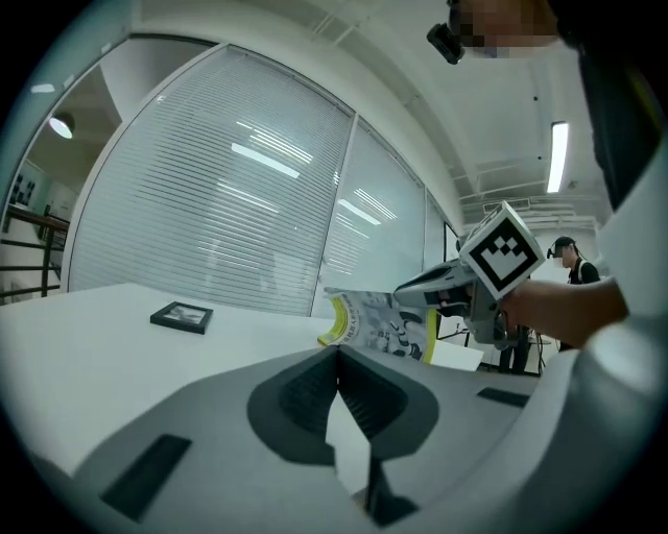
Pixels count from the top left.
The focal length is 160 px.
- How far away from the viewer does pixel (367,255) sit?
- about 37.2 in
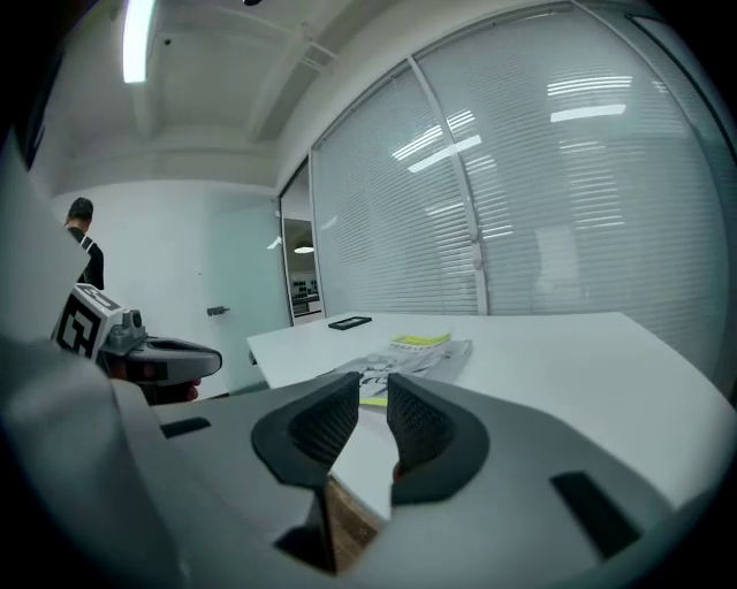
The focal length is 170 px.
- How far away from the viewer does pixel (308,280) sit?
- about 88.0 in
